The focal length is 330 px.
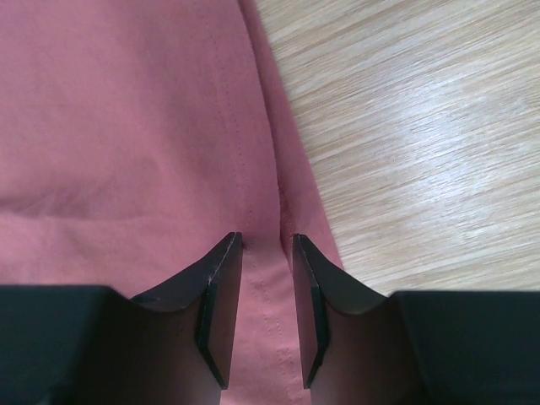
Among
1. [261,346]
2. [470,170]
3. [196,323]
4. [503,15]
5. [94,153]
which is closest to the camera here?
[196,323]

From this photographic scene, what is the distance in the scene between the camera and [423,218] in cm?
15.2

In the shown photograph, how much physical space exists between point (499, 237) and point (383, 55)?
98 mm

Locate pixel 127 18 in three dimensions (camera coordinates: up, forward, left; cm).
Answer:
(7.7, 13.7, 6.0)

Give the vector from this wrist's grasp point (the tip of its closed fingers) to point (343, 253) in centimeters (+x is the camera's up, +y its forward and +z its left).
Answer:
(-0.7, 1.4, -3.9)

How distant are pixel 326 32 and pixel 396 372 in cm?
12.9

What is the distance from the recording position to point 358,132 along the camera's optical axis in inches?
5.61

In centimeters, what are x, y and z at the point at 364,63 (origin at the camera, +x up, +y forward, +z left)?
(5.6, 13.3, -3.8)

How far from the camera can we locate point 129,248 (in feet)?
0.60

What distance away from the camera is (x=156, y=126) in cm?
15.4

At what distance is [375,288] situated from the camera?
0.17 m

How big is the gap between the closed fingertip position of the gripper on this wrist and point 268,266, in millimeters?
29

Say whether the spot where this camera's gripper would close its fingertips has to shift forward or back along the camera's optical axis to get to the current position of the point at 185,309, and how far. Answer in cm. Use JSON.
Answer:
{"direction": "back", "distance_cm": 8.7}

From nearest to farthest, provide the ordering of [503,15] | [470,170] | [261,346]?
[503,15] < [470,170] < [261,346]

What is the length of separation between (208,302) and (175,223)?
0.336 feet

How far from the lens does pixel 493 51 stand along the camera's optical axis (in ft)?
0.41

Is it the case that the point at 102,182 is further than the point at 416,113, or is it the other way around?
the point at 102,182

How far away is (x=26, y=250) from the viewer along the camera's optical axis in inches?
7.61

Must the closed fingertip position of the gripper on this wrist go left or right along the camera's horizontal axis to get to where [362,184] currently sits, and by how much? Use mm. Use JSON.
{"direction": "right", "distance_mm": 44}

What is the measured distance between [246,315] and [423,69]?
148 millimetres

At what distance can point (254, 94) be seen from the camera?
143mm

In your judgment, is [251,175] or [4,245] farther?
[4,245]

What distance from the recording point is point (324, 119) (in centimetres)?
14.3

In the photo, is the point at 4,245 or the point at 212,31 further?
the point at 4,245

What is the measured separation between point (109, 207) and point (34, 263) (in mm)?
70

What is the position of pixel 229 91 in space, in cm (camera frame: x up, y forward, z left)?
(4.8, 14.4, 1.8)

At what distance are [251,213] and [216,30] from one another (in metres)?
0.08
